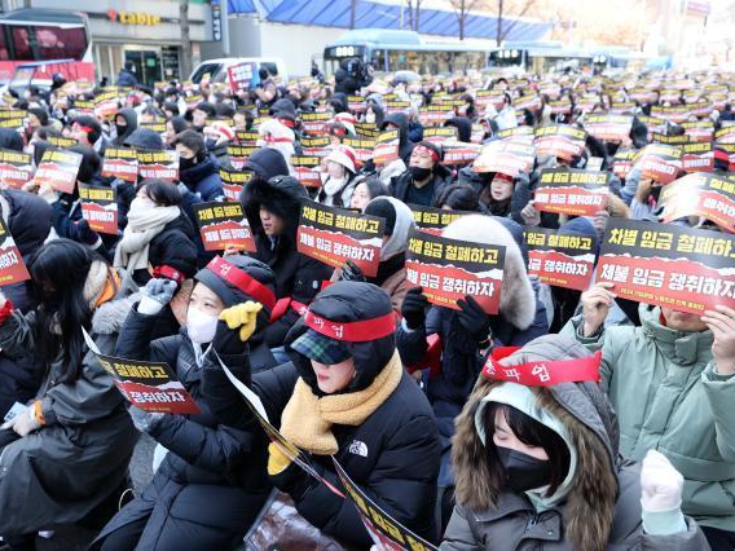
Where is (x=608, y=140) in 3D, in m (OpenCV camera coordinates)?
(3.47, -1.95, 9.69)

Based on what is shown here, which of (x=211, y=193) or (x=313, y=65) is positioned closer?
(x=211, y=193)

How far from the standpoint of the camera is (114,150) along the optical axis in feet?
23.1

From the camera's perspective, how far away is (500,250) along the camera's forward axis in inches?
123

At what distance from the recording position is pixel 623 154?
7.72m

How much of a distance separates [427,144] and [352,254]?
8.90 feet

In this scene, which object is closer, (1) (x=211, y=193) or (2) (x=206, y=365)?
(2) (x=206, y=365)

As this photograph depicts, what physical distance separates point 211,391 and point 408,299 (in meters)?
1.04

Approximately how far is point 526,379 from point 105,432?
2520 millimetres

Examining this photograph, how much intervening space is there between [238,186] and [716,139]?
7.49m

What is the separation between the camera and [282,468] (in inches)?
96.5

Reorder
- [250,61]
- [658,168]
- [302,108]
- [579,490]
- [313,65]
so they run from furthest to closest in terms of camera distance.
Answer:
[313,65], [250,61], [302,108], [658,168], [579,490]

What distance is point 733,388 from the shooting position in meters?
2.08

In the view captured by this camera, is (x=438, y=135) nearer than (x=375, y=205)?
No

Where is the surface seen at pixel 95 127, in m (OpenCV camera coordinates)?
(-3.79, -2.06, 9.46)

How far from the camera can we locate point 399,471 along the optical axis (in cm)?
248

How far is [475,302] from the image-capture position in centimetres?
310

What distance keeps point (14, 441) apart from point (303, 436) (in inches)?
74.8

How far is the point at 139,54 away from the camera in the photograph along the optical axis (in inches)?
1467

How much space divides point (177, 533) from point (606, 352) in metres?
1.95

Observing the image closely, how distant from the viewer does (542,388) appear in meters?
1.89

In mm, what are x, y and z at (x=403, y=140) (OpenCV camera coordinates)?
(458, -1737, 8682)

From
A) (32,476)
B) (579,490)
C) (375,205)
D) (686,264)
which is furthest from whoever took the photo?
(375,205)
